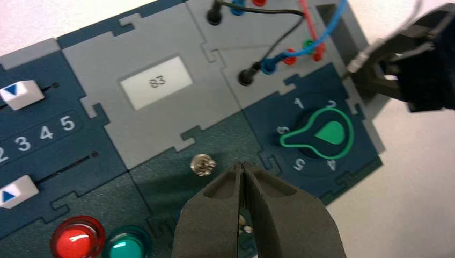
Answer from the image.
Operator: Does a 3 centimetres opening suffice to grasp the top switch seen at (203, 164) across its width?
[A] Yes
[B] No
Robot: [A]
Operator: Distance between the green knob seen at (321, 133) and the top switch seen at (203, 164) please
[A] 19 centimetres
[B] 3 centimetres
[C] 10 centimetres
[D] 5 centimetres
Robot: [C]
